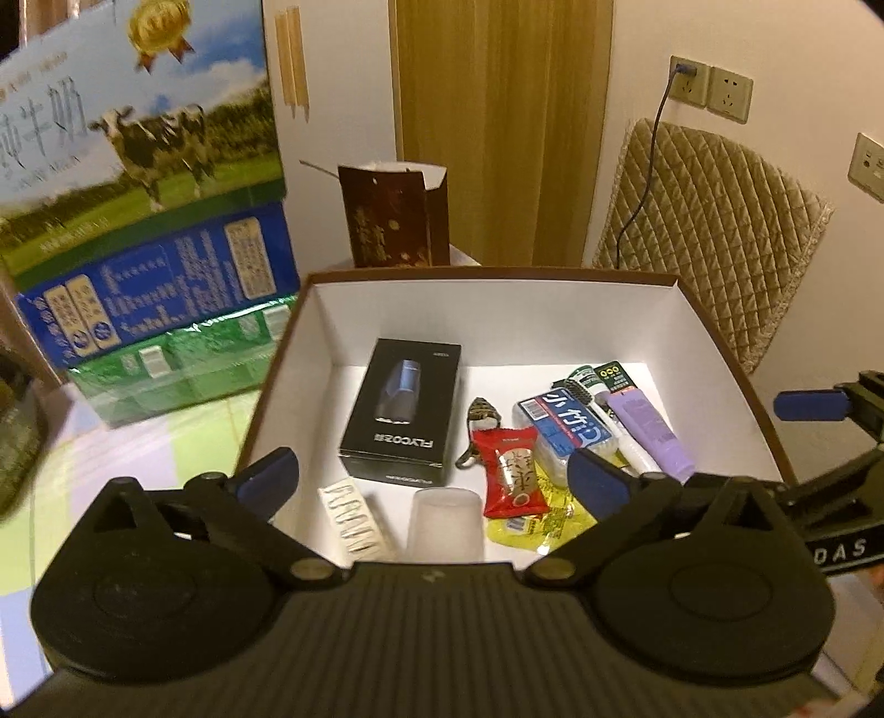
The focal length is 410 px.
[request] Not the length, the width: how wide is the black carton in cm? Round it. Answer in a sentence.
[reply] Side to side, the width of the black carton is about 8 cm.
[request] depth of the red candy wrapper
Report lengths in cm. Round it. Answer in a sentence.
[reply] Measured from the camera, the red candy wrapper is 29 cm away.
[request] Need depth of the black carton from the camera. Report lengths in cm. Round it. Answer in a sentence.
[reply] As far as I can tell, the black carton is 31 cm from the camera.
